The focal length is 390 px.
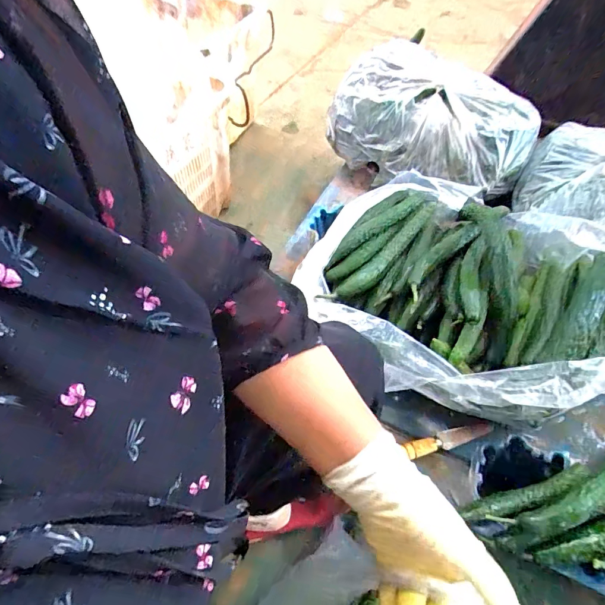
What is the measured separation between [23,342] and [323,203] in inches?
34.94

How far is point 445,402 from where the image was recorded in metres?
0.56

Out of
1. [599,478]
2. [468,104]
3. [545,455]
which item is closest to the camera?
[599,478]

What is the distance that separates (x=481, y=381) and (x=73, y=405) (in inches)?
19.63

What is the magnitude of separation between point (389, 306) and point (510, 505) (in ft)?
1.09

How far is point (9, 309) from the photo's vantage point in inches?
5.18

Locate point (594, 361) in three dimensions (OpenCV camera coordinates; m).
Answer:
(0.366, 0.074, 0.487)

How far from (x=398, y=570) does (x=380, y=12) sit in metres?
2.66

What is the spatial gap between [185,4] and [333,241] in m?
1.10

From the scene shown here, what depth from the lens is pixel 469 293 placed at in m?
0.56

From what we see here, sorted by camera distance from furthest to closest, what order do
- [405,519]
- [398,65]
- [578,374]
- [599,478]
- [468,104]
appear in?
[398,65] > [468,104] > [599,478] > [578,374] > [405,519]

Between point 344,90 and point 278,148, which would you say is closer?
point 344,90

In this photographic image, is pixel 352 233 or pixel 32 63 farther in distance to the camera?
pixel 352 233

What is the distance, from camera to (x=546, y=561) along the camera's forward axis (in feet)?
1.74

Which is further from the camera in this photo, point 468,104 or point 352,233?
point 468,104

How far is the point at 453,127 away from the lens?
0.95 meters

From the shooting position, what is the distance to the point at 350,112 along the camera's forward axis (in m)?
1.01

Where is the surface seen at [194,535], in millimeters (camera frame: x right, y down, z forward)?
(-53, 114, 189)

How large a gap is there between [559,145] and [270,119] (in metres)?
1.04

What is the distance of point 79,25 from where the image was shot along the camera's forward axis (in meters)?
0.16

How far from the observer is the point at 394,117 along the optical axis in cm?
95.3

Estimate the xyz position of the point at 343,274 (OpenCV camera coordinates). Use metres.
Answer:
(0.069, -0.046, 0.645)

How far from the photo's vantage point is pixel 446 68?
931 mm
